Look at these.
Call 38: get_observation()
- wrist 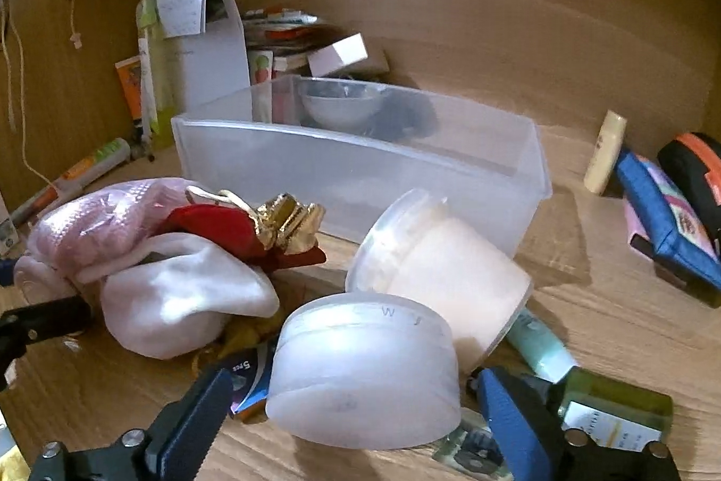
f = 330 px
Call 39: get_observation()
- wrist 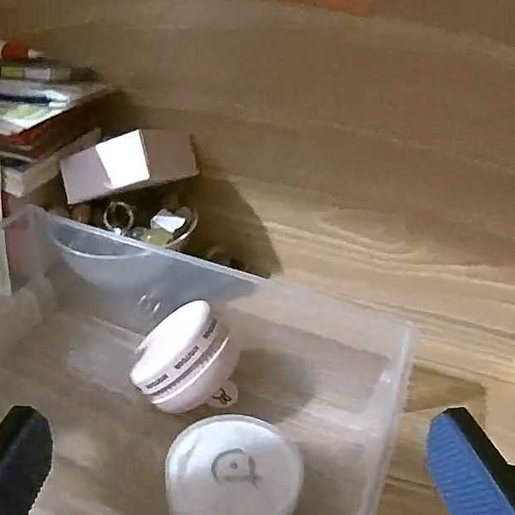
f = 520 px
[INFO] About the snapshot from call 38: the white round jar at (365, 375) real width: 2.3 inches
